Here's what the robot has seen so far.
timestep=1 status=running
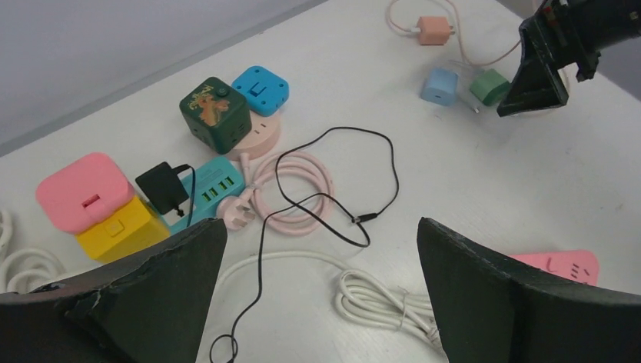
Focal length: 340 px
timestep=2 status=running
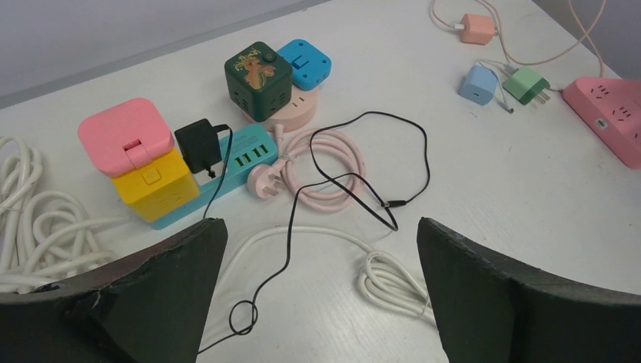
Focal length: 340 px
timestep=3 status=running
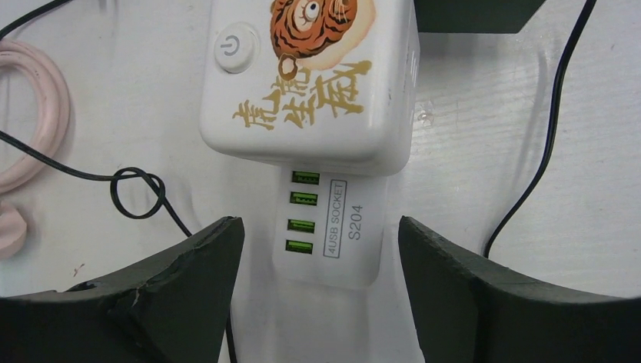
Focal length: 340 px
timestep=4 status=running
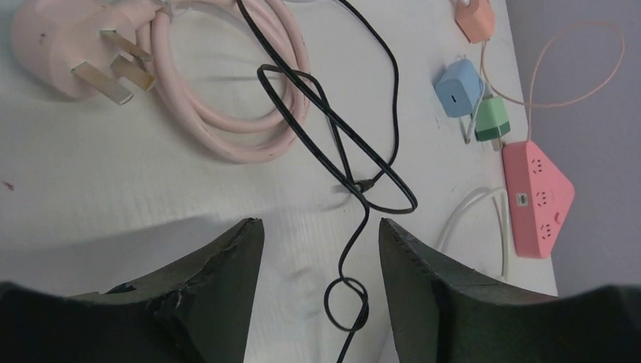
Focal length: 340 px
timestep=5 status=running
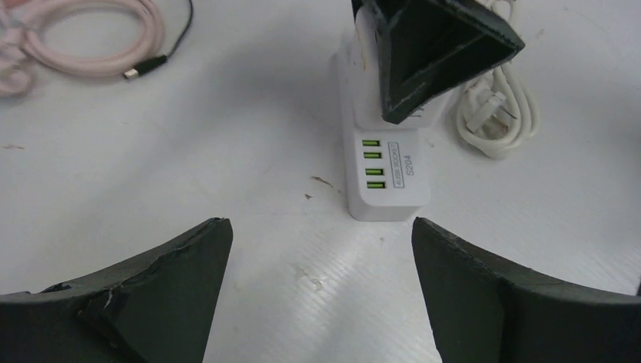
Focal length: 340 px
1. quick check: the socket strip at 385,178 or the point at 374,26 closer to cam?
The point at 374,26 is closer to the camera.
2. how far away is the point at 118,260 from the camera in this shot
Close to 202 millimeters.
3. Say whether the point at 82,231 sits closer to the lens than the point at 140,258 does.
no
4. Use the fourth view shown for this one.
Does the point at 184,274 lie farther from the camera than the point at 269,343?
no
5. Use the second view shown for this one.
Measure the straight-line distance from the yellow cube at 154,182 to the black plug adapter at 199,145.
Straight line: 58 millimeters.
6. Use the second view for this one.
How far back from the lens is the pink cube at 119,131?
The camera is 272 millimeters from the pink cube at 119,131.
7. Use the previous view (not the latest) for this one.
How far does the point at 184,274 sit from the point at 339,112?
It comes to 168 millimeters.
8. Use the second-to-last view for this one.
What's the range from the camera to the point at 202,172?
The camera is 155 millimeters from the point at 202,172.
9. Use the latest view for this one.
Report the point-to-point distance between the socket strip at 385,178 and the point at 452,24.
Best guess: 102 millimeters.
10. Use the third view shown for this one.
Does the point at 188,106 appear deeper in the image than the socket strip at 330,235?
yes
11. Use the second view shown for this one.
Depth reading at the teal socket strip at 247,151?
367 millimeters, roughly.
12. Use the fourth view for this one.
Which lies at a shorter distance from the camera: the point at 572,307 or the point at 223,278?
The point at 572,307 sits closer.
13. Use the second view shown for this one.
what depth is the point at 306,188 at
About 386 millimeters from the camera.
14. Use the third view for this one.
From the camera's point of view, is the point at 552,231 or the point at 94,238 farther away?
It would be the point at 94,238.
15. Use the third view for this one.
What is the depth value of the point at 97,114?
About 219 millimeters from the camera.
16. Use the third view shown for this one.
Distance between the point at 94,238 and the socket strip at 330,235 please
It's about 157 millimeters.
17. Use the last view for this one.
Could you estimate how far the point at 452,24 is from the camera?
That's 133 millimeters.
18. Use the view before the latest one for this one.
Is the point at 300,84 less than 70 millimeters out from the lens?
no
